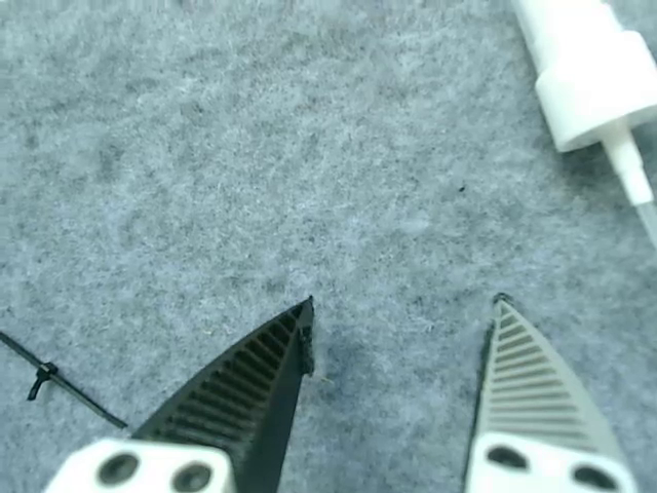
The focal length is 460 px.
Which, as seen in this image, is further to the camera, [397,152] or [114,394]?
[114,394]

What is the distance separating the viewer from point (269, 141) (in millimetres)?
132

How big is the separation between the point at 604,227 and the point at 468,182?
3.3 centimetres

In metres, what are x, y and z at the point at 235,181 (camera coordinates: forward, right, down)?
(0.135, -0.027, -0.019)

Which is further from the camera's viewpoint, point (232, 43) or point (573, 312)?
point (232, 43)

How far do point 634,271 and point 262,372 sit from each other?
0.294 ft

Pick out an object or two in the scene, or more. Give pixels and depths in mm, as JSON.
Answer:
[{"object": "carpet", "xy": [204, 154], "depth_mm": 138}]

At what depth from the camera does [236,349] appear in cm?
10.7

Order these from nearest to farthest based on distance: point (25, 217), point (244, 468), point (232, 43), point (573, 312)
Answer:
point (244, 468) < point (573, 312) < point (232, 43) < point (25, 217)

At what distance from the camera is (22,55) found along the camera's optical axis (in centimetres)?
15.4

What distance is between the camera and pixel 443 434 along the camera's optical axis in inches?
4.81

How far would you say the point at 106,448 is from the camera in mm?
77

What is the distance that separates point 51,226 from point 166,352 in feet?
0.190

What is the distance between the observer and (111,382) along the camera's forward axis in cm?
14.9

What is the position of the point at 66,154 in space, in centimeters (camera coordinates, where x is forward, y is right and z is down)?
(15.1, -8.5, -3.0)

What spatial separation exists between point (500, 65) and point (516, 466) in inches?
3.60

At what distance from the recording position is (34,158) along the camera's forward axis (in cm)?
15.4

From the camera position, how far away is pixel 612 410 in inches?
4.40
